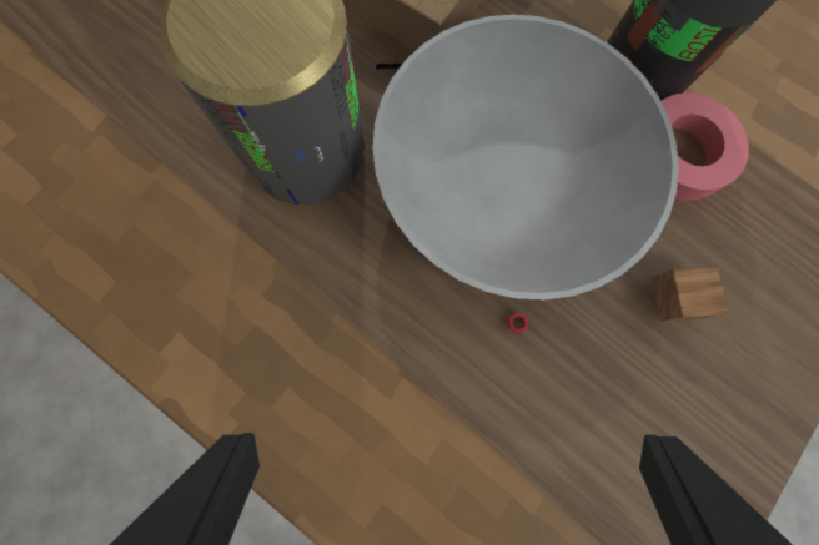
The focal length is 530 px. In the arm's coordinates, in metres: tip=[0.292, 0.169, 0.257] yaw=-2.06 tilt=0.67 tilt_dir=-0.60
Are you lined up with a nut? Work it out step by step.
Nut: at (523, 319)
Spot straight below the gripper: (414, 399)
Offset right in the picture ≈ 0.057 m
Offset up in the picture ≈ 0.040 m
Picture right, in the arm's axes = (cos(yaw), sin(yaw)) = (cos(-2.06), sin(-2.06)) = (-0.470, -0.883)
Picture up, in the arm's axes = (-sin(yaw), cos(yaw)) = (0.883, -0.470)
Move = offset right × picture right + offset up × picture up = 0.057 × (-0.470, -0.883) + 0.040 × (0.883, -0.470) = (0.009, -0.069) m
New position = tip + move = (0.292, 0.169) + (0.009, -0.069) = (0.301, 0.100) m
Length of the move = √(0.009² + (-0.069)²) = 0.070 m
Lined up (within 0.02 m)? 0.070 ≥ 0.02, so no
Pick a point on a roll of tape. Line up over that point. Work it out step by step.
Roll of tape: at (714, 140)
Spot straight below the gripper: (414, 399)
Offset right in the picture ≈ 0.172 m
Offset up in the picture ≈ 0.143 m
Picture right, in the arm's axes = (cos(yaw), sin(yaw)) = (cos(-2.06), sin(-2.06)) = (-0.470, -0.883)
Picture up, in the arm's axes = (-sin(yaw), cos(yaw)) = (0.883, -0.470)
Move = offset right × picture right + offset up × picture up = 0.172 × (-0.470, -0.883) + 0.143 × (0.883, -0.470) = (0.045, -0.219) m
New position = tip + move = (0.292, 0.169) + (0.045, -0.219) = (0.337, -0.050) m
Length of the move = √(0.045² + (-0.219)²) = 0.224 m
Lined up already (within 0.02 m)? 0.224 ≥ 0.02, so no
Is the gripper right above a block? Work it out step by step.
Block: at (689, 294)
Spot straight below the gripper: (414, 399)
Offset right in the picture ≈ 0.137 m
Offset up in the picture ≈ 0.051 m
Picture right, in the arm's axes = (cos(yaw), sin(yaw)) = (cos(-2.06), sin(-2.06)) = (-0.470, -0.883)
Picture up, in the arm's axes = (-sin(yaw), cos(yaw)) = (0.883, -0.470)
Move = offset right × picture right + offset up × picture up = 0.137 × (-0.470, -0.883) + 0.051 × (0.883, -0.470) = (-0.019, -0.145) m
New position = tip + move = (0.292, 0.169) + (-0.019, -0.145) = (0.273, 0.024) m
Length of the move = √((-0.019)² + (-0.145)²) = 0.146 m
Lined up (within 0.02 m)? 0.146 ≥ 0.02, so no
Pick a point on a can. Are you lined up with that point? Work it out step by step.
Can: at (270, 69)
Spot straight below the gripper: (414, 399)
Offset right in the picture ≈ -0.055 m
Offset up in the picture ≈ 0.112 m
Picture right, in the arm's axes = (cos(yaw), sin(yaw)) = (cos(-2.06), sin(-2.06)) = (-0.470, -0.883)
Picture up, in the arm's axes = (-sin(yaw), cos(yaw)) = (0.883, -0.470)
Move = offset right × picture right + offset up × picture up = -0.055 × (-0.470, -0.883) + 0.112 × (0.883, -0.470) = (0.125, -0.004) m
New position = tip + move = (0.292, 0.169) + (0.125, -0.004) = (0.417, 0.165) m
Length of the move = √(0.125² + (-0.004)²) = 0.125 m
Lined up (within 0.02 m)? 0.125 ≥ 0.02, so no
